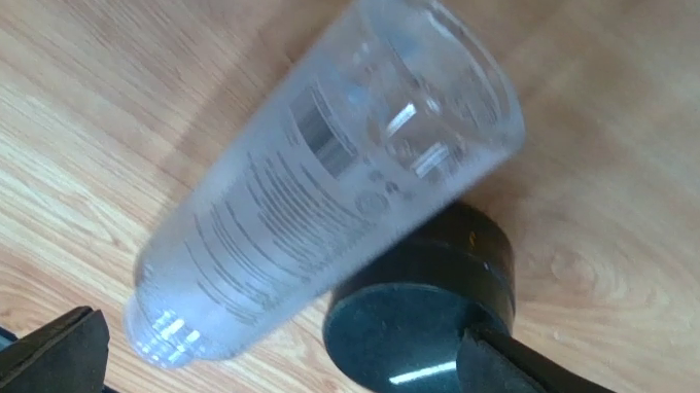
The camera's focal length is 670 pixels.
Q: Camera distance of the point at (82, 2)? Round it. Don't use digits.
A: six inches
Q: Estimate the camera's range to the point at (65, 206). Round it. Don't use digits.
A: eight inches
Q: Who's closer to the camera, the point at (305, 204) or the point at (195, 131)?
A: the point at (305, 204)
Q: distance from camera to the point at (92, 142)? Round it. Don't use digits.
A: seven inches
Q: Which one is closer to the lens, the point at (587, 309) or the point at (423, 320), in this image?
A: the point at (423, 320)
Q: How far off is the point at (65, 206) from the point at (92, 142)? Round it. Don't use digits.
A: one inch
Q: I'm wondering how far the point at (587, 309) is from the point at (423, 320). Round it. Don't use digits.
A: two inches
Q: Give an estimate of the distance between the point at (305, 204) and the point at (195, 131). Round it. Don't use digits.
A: two inches
